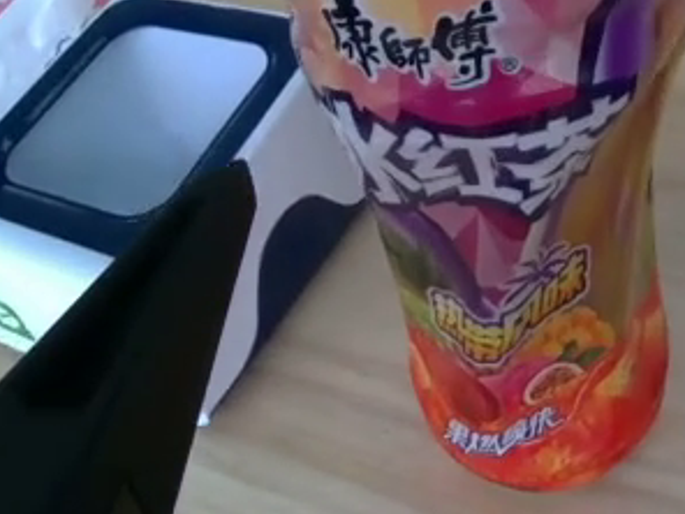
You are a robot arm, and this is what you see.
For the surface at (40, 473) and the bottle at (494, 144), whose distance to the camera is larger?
the bottle at (494, 144)
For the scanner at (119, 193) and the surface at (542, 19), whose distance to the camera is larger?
the scanner at (119, 193)
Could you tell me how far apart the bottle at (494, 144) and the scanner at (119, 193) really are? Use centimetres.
14.5 cm
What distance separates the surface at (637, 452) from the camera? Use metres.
0.191 m
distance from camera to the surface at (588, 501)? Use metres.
0.188 m
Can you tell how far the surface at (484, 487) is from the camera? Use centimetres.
19.8 cm
